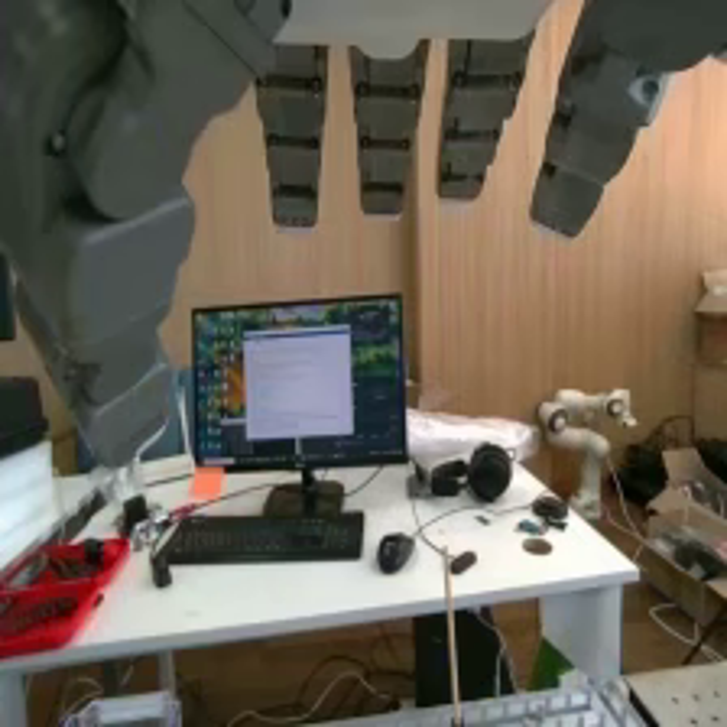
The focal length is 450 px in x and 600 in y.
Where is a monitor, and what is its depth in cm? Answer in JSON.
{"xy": [300, 381], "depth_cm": 112.8}
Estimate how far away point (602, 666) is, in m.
0.84
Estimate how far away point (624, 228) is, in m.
2.85
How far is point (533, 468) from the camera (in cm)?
291.6
